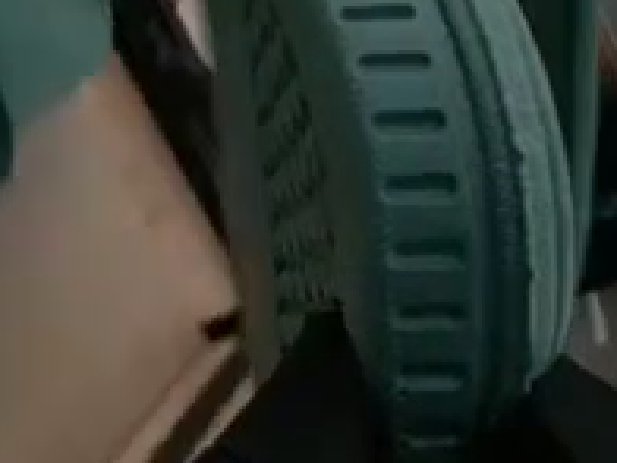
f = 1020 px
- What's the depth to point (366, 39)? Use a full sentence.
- Point (366, 39) appears at a camera distance of 8.7 centimeters.
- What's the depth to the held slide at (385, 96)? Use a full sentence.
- The held slide at (385, 96) appears at a camera distance of 8.6 centimeters.
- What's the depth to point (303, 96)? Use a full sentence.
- Point (303, 96) appears at a camera distance of 9.4 centimeters.
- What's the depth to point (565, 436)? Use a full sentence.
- Point (565, 436) appears at a camera distance of 7.7 centimeters.
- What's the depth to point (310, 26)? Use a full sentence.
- Point (310, 26) appears at a camera distance of 9.0 centimeters.
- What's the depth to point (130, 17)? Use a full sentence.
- Point (130, 17) appears at a camera distance of 70.1 centimeters.
